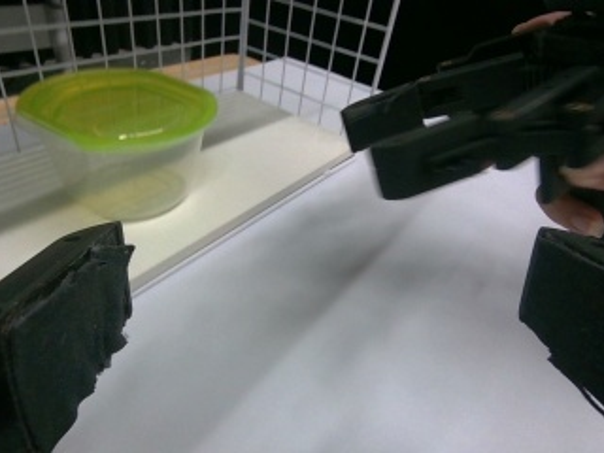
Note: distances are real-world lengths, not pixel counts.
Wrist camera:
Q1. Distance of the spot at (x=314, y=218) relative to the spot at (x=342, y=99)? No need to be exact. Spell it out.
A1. two hundred forty-six millimetres

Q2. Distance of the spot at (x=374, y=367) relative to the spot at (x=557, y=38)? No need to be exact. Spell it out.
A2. one hundred seventy-one millimetres

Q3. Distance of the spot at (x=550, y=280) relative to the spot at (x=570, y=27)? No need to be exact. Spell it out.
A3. one hundred forty-seven millimetres

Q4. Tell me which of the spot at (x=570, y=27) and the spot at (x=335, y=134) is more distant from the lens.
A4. the spot at (x=335, y=134)

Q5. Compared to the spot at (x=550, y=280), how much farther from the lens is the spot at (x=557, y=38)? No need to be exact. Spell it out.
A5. eighty-nine millimetres

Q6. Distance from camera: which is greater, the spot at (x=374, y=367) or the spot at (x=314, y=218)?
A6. the spot at (x=314, y=218)

